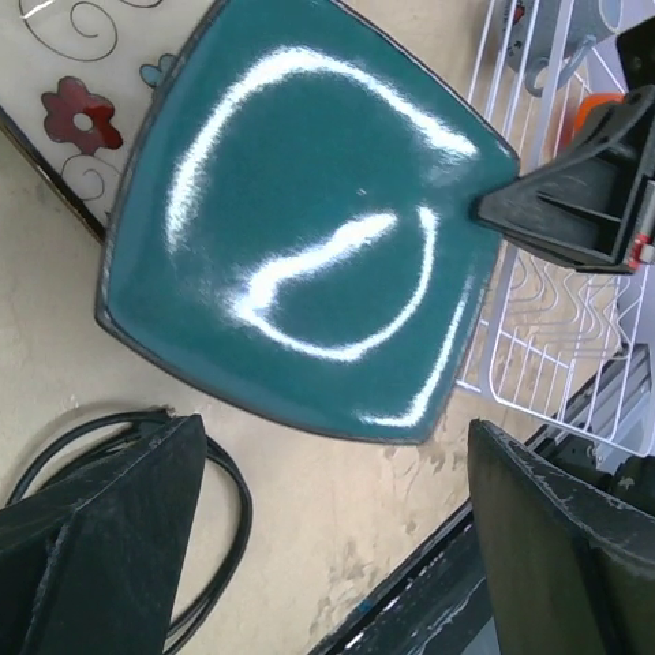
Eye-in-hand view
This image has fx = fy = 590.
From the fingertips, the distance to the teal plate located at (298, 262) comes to 13 cm.
